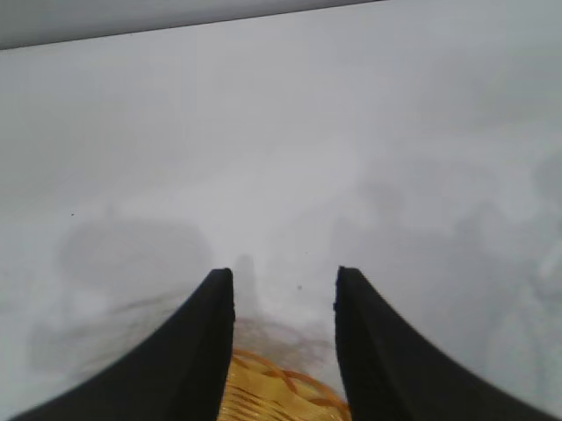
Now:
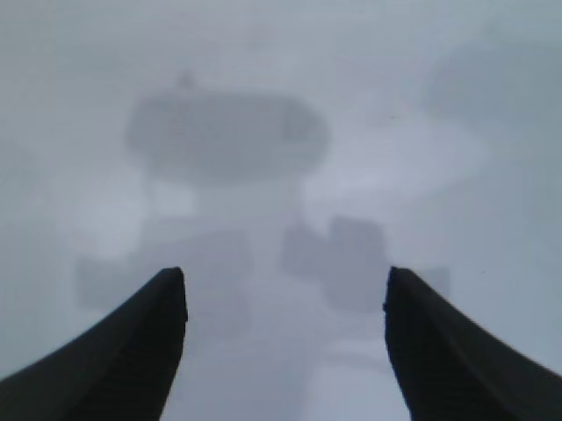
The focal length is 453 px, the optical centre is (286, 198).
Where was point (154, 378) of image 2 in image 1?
on the gripper
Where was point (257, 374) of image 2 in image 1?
out of view
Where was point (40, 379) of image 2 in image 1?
on the gripper
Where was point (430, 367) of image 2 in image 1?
on the gripper
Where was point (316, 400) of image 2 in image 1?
out of view
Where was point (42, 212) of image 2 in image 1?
out of view
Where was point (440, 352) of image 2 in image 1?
on the gripper
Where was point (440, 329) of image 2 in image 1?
on the gripper
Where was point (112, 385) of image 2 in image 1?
on the gripper
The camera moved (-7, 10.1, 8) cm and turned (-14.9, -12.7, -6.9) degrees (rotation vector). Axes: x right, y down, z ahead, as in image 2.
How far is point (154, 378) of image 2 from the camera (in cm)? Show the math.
Same point in image 1: it moves with the camera, so can't triangulate
Depth ≈ 10.0 cm
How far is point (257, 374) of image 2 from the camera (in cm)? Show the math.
Same point in image 1: out of view, so can't triangulate
Depth ≈ 14.0 cm
